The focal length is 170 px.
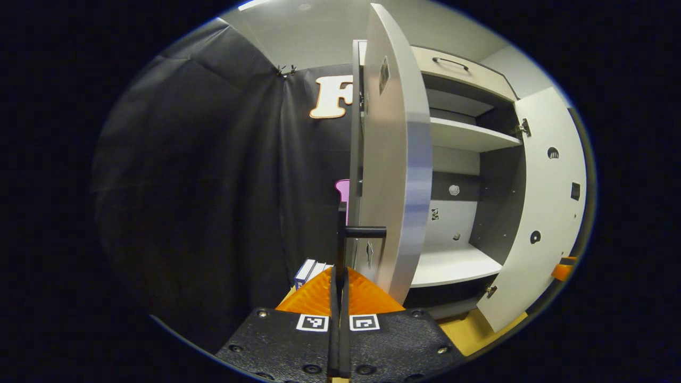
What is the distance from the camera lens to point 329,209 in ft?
2.53

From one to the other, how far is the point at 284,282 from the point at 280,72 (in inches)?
51.49

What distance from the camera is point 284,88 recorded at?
75.6cm

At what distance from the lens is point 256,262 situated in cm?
59.6

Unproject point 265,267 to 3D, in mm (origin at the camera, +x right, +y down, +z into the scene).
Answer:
(-339, 379, 646)

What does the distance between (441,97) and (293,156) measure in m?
0.68

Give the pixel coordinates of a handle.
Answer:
(450,61)

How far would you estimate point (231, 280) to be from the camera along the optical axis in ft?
1.43

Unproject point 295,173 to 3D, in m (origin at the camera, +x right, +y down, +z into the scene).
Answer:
(-0.211, -0.109, 0.773)

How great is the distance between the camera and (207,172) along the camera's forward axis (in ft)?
1.20

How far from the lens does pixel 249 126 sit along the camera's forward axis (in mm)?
535

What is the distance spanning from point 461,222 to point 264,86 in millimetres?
1081

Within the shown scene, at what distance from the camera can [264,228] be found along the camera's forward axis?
676mm

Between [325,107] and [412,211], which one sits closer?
[412,211]

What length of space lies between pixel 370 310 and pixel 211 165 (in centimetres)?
52.0

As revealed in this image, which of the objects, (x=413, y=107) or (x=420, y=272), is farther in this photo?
(x=420, y=272)

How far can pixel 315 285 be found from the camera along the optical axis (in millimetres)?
99

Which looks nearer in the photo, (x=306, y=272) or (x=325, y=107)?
(x=306, y=272)
